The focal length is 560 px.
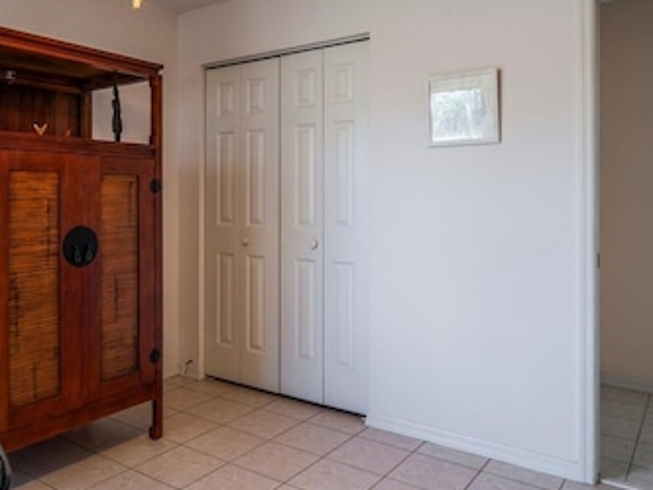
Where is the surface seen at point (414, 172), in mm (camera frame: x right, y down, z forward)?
(427, -375, 2895)

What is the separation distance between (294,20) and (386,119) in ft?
2.83

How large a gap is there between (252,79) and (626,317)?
2799mm

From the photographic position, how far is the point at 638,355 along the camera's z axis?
12.5 ft

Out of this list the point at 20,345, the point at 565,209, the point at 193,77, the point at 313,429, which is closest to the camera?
the point at 20,345

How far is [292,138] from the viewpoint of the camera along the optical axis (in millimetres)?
3343

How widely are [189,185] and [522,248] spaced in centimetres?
214

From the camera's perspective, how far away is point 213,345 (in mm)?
3775

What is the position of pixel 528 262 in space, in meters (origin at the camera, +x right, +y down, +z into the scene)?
(0.89, 0.07, 2.66)

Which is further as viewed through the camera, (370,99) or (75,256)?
(370,99)

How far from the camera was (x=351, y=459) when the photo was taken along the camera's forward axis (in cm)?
273

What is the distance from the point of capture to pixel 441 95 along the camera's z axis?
2780 mm

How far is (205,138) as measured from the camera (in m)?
3.64

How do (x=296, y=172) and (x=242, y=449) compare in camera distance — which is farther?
(x=296, y=172)

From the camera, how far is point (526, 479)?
2.62m

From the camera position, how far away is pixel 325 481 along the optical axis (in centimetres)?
251

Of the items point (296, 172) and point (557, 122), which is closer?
point (557, 122)

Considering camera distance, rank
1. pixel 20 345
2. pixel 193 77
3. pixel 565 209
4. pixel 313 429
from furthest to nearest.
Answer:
pixel 193 77 → pixel 313 429 → pixel 565 209 → pixel 20 345

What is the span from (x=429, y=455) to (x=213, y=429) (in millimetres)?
1092

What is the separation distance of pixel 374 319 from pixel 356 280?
0.87ft

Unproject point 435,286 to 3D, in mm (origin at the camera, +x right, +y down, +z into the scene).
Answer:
(522, 197, 2882)

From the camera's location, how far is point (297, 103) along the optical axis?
330 centimetres

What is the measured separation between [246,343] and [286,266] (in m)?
0.60
